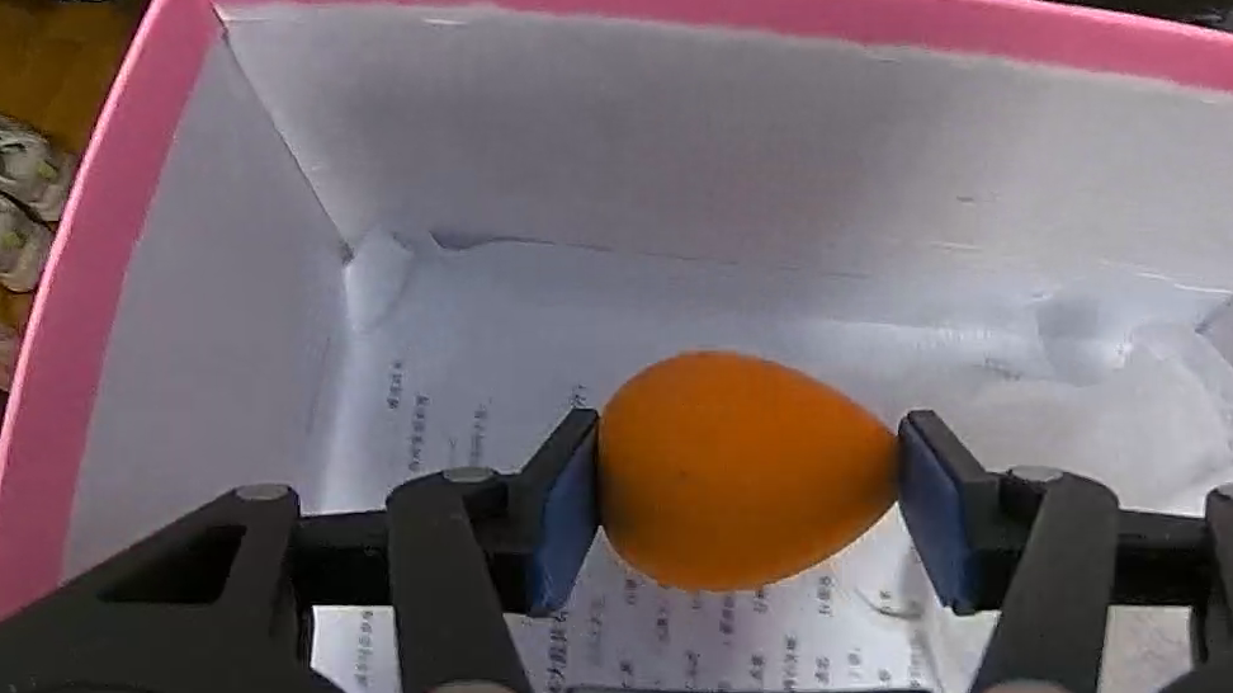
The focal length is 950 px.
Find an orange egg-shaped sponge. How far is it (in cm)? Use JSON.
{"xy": [735, 468], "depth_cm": 13.3}
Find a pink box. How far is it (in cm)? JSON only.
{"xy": [326, 136], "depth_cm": 14.9}
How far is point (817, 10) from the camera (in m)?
0.122
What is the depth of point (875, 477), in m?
0.139
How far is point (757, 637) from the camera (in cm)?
17.8
